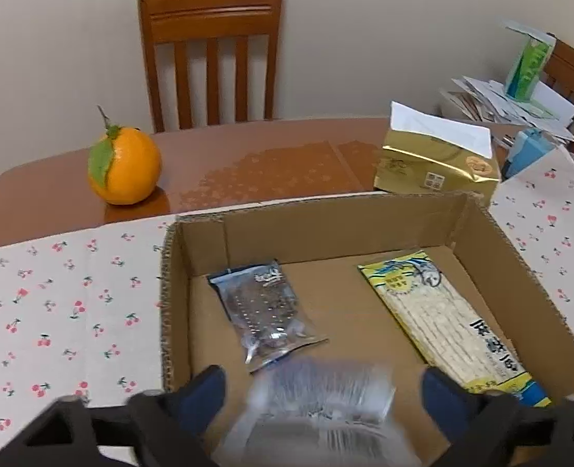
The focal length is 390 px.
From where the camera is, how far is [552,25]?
106.6 cm

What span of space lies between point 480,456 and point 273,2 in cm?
107.6

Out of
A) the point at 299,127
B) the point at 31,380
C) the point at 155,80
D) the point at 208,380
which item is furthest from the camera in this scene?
the point at 155,80

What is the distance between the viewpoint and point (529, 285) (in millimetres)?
240

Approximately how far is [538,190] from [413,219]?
9.47 inches

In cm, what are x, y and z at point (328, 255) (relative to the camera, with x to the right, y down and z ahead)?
(3.5, 1.8, 32.3)

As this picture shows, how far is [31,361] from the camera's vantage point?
9.82 inches

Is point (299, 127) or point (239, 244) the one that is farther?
point (299, 127)

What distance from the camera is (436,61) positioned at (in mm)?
1161

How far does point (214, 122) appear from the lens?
1.091m

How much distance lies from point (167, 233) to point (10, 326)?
182 mm

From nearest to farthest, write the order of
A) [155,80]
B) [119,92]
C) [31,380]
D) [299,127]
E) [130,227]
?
[31,380] → [130,227] → [299,127] → [155,80] → [119,92]

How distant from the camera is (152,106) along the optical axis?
986 mm

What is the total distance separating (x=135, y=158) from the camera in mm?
356

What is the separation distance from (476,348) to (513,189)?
0.293 m

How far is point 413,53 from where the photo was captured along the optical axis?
112.9cm

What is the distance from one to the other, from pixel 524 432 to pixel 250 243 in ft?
0.810

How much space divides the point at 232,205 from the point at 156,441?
13.14 inches

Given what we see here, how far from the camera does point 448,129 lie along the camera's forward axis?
16.60 inches

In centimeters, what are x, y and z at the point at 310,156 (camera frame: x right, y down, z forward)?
(2.7, -9.4, 46.6)

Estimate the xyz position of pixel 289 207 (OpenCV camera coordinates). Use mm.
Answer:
(1, -19, 285)

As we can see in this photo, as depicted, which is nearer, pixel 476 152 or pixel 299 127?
pixel 476 152

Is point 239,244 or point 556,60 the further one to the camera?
point 556,60
